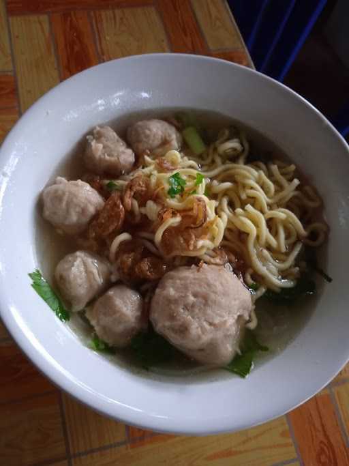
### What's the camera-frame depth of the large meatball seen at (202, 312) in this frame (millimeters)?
381 millimeters

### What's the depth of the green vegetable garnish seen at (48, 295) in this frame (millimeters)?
387 millimeters

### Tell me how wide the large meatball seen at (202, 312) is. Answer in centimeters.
5.6 centimeters

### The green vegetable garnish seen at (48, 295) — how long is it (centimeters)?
3.3 centimeters

